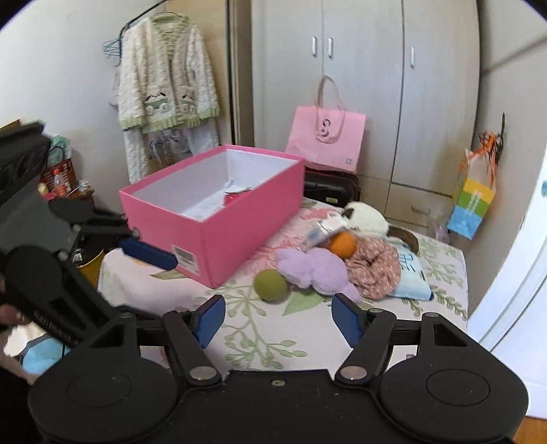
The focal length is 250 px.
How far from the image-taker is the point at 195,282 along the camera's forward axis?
34.7 cm

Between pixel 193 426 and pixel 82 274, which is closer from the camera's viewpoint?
pixel 193 426

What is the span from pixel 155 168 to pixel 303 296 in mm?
1619

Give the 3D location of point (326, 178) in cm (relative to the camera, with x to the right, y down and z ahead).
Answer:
(20.3, -26.1, 102.1)

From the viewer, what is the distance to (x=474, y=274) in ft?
1.970

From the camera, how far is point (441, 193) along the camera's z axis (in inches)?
38.92

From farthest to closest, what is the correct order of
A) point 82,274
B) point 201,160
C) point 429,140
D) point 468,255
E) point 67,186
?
1. point 67,186
2. point 429,140
3. point 468,255
4. point 201,160
5. point 82,274

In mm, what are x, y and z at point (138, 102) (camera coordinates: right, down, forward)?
(-636, -637, 914)

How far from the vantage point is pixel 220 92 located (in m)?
1.234

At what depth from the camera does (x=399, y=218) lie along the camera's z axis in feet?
3.766

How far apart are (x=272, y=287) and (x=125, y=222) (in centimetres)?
18.5

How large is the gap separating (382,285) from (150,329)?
0.295 meters

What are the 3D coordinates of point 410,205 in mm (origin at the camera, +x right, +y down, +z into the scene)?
(634, -171, 1092)

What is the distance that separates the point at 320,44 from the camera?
0.853m

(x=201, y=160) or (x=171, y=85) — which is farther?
(x=171, y=85)

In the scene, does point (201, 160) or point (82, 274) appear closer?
point (82, 274)

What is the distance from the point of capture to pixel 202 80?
111.0 centimetres

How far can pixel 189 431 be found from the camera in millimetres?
38

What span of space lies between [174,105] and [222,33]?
517mm

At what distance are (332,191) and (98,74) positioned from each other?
5.275ft

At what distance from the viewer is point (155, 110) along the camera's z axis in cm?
100.6

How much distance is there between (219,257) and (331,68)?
1008 millimetres

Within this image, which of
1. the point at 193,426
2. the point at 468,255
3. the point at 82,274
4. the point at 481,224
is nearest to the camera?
the point at 193,426
